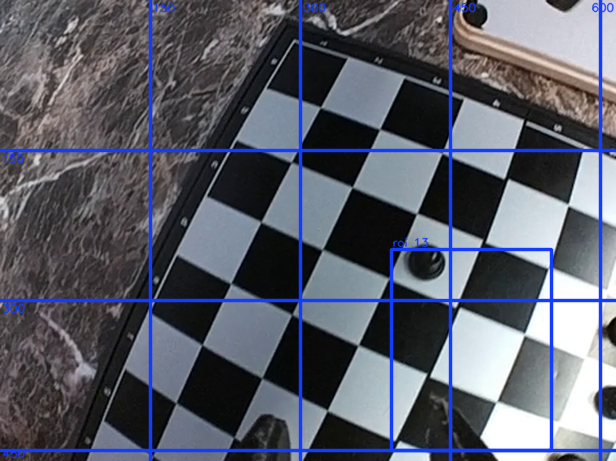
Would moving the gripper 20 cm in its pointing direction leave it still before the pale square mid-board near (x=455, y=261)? No
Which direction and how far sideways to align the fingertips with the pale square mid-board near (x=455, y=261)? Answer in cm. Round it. About 4 cm right, I think.
